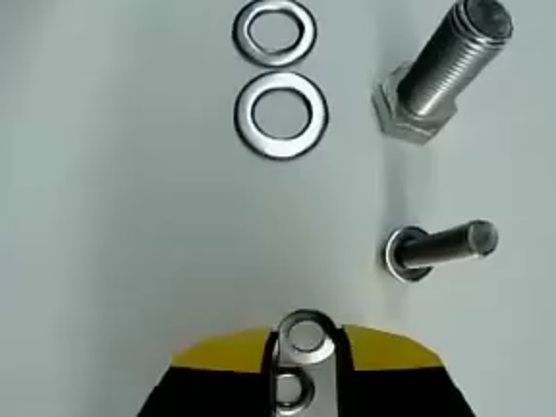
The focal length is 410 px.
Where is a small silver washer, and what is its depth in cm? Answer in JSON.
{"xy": [271, 4], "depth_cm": 17.4}
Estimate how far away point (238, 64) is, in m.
0.16
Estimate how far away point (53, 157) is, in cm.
14.6
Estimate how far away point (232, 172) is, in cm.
15.1
